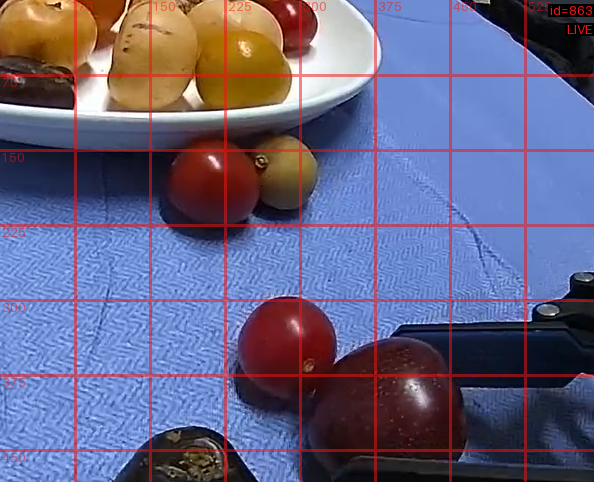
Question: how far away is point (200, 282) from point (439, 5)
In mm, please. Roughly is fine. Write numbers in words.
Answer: four hundred forty-one millimetres

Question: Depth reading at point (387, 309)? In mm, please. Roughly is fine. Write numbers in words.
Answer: one hundred eighty millimetres

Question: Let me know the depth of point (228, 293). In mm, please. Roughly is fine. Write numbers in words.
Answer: one hundred sixty-five millimetres

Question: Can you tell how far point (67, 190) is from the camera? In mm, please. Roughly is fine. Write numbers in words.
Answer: one hundred seventy-nine millimetres

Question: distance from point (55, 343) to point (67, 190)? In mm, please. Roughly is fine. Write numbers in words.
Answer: sixty-six millimetres

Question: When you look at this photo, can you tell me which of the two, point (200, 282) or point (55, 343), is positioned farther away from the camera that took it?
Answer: point (200, 282)

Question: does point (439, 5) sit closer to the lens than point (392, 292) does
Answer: nope

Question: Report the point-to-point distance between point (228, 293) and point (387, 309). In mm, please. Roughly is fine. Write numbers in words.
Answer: fifty-five millimetres

